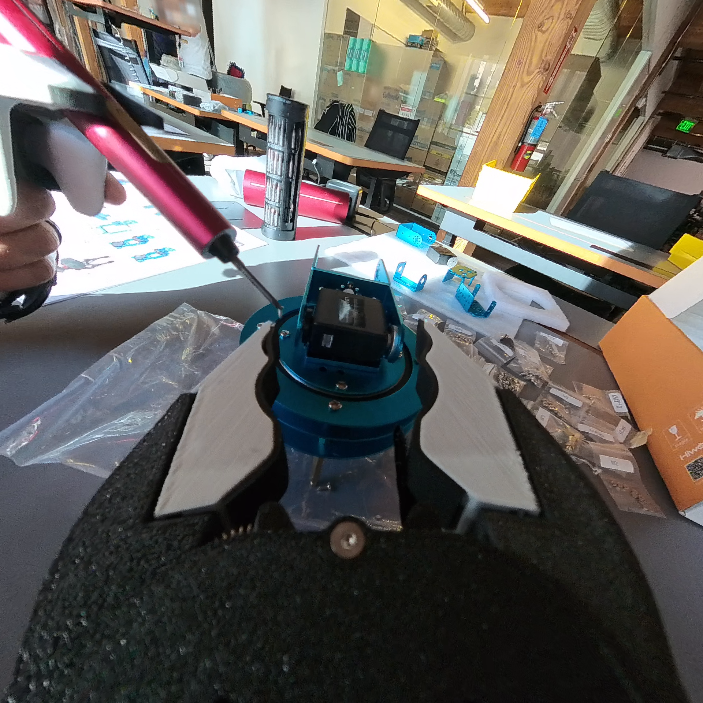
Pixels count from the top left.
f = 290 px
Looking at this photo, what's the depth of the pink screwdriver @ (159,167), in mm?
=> roughly 123mm
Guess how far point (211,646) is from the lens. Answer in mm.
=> roughly 40mm
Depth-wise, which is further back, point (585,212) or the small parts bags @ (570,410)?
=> point (585,212)
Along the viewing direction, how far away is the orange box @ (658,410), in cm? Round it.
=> roughly 29cm
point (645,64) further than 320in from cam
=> no
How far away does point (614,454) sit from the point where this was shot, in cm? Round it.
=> roughly 26cm
